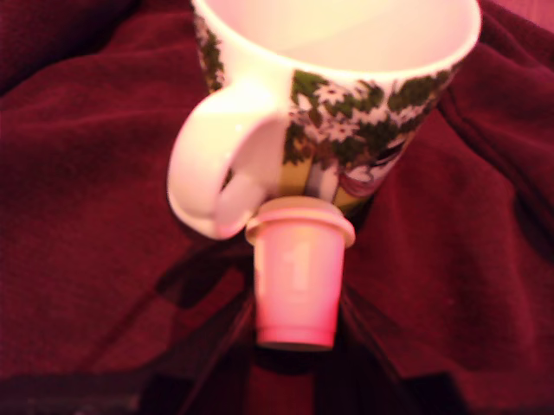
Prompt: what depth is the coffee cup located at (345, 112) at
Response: 9.8cm

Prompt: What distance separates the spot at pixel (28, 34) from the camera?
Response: 16.3cm

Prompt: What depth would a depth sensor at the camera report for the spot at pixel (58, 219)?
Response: 14.2cm

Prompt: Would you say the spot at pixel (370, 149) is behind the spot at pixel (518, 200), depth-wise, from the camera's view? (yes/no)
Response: no

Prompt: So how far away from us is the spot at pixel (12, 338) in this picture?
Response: 12.0cm

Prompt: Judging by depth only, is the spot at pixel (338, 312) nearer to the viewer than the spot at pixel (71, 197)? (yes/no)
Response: yes

